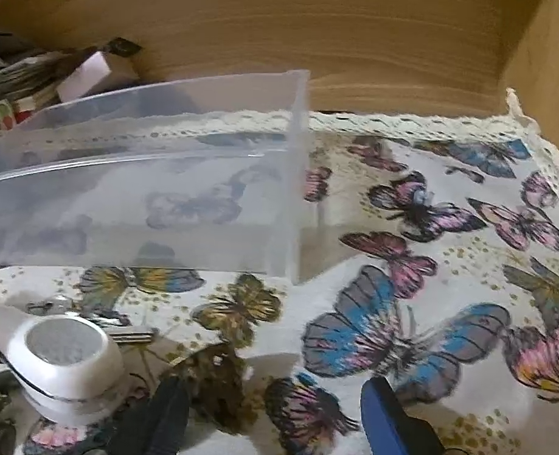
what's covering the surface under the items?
A white butterfly-print cloth with lace trim along its edge.
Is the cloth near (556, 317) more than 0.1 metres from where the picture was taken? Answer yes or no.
Yes.
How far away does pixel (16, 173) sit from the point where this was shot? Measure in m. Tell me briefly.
Seen from the camera, pixel (16, 173) lies at a depth of 0.173 metres.
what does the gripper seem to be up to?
Possibly reaching for a small item, but not clear
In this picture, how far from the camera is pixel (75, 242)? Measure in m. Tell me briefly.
The depth of pixel (75, 242) is 0.202 metres.
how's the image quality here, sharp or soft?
It's a bit soft and grainy, but the main items are still easy to make out.
